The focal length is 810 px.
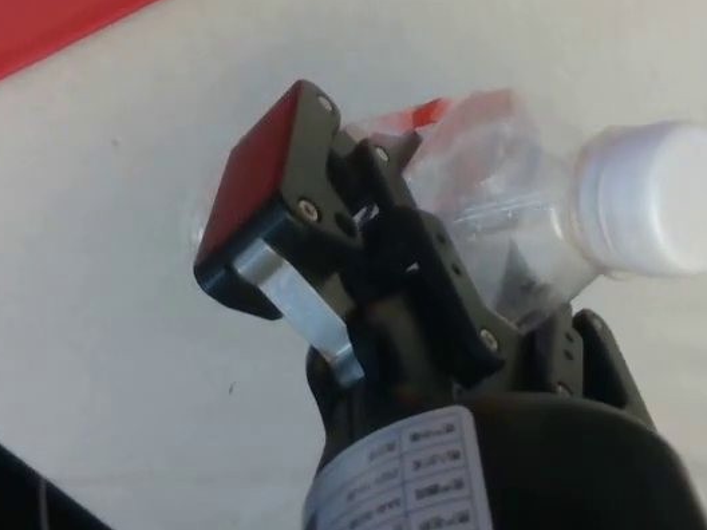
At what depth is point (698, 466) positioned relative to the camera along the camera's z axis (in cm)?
75.1

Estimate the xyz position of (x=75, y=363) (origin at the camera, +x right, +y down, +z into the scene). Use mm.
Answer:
(-223, 79, 647)

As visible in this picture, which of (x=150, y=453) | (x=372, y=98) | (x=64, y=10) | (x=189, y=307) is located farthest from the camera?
(x=150, y=453)

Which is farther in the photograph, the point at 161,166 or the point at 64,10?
the point at 161,166

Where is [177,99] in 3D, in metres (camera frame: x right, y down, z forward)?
(-0.105, -0.098, 0.485)

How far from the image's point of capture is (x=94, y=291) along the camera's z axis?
1.944 ft

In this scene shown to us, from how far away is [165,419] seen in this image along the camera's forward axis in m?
0.699

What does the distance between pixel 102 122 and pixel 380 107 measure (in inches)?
6.65

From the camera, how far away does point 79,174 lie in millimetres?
522

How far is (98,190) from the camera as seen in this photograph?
53.0cm

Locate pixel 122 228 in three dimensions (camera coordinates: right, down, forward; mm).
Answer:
(-157, -25, 552)

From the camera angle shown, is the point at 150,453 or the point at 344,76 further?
the point at 150,453

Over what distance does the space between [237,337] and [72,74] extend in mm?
240

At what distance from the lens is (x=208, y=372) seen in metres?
0.657

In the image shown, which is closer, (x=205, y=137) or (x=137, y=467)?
(x=205, y=137)

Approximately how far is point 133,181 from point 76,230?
6.2cm

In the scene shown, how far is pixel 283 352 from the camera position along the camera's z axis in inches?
25.25

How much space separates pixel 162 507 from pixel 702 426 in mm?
506

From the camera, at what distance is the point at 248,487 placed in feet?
2.540

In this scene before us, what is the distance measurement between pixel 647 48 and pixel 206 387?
41.4 centimetres

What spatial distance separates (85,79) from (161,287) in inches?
6.67

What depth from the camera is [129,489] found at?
2.536 feet

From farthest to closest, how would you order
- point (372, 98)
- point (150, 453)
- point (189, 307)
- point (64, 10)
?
point (150, 453), point (189, 307), point (372, 98), point (64, 10)
